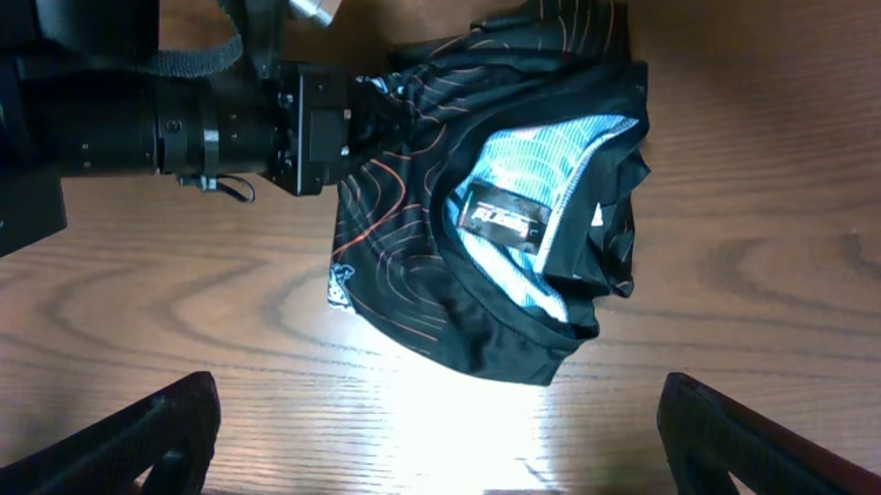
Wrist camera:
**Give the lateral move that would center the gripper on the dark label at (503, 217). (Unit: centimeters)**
right: 4.1 centimetres

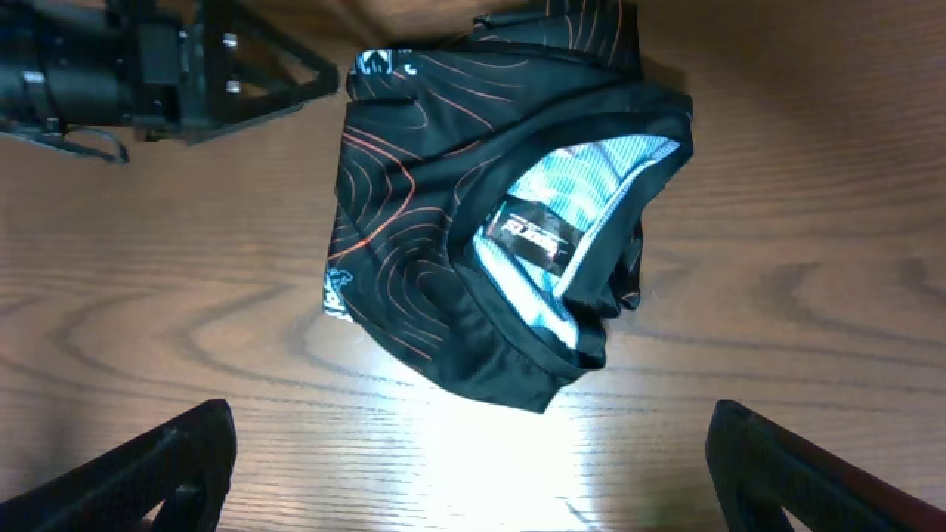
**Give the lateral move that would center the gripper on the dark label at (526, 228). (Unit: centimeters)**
right: 3.3 centimetres

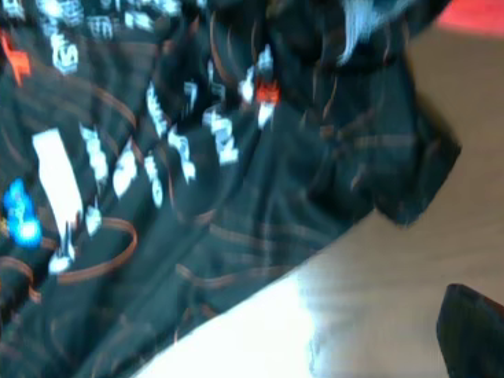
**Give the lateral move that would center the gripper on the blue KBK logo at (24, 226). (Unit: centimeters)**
left: 13.0 centimetres

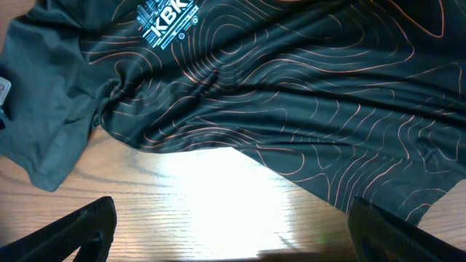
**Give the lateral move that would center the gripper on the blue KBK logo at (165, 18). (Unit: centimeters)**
left: 7.5 centimetres

